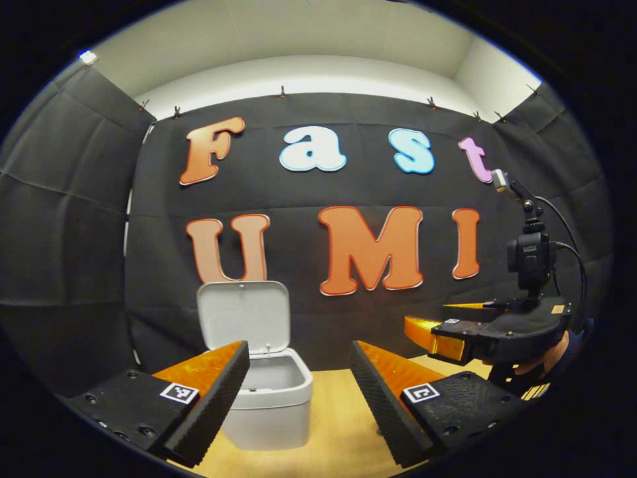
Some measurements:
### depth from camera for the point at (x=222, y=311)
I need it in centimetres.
43.2

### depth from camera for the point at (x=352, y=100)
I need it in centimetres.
86.2

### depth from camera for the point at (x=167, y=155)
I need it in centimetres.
77.0

